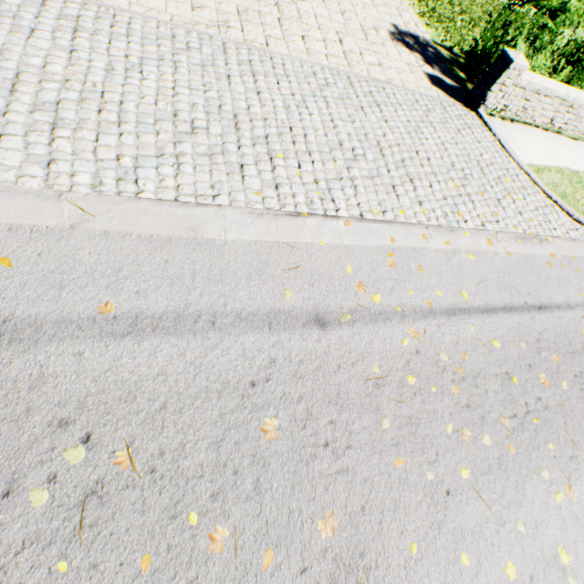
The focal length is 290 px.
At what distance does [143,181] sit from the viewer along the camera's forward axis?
2.83 meters

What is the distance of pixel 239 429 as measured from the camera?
7.22ft

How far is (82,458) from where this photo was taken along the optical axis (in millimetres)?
1841

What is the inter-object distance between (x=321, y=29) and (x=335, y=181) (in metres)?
4.04

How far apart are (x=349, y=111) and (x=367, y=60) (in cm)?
204

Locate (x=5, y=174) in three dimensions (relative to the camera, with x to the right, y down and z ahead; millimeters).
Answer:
(-2396, -982, 2445)

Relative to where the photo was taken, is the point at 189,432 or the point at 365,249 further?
the point at 365,249

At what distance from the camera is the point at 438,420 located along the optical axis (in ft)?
9.05

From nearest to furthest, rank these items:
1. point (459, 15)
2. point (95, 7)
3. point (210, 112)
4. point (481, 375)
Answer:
1. point (481, 375)
2. point (210, 112)
3. point (95, 7)
4. point (459, 15)

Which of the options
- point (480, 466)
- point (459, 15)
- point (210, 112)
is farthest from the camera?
point (459, 15)

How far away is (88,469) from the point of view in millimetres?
1832

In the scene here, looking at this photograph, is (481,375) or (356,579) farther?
(481,375)

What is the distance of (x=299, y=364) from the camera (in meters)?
2.57

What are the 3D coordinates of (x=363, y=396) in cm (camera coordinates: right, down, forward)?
(64, 94, 263)

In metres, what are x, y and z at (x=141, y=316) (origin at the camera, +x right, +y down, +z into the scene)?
(-1.19, 0.19, 2.32)

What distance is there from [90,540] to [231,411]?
3.39 feet

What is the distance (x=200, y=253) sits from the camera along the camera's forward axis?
2.71 m

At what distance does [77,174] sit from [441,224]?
427 cm

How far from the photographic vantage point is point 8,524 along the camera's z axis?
163 cm

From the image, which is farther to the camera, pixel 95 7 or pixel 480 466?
pixel 95 7

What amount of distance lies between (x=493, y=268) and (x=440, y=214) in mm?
1024

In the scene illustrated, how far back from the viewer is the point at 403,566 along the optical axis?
7.08 ft

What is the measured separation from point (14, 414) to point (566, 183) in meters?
8.77
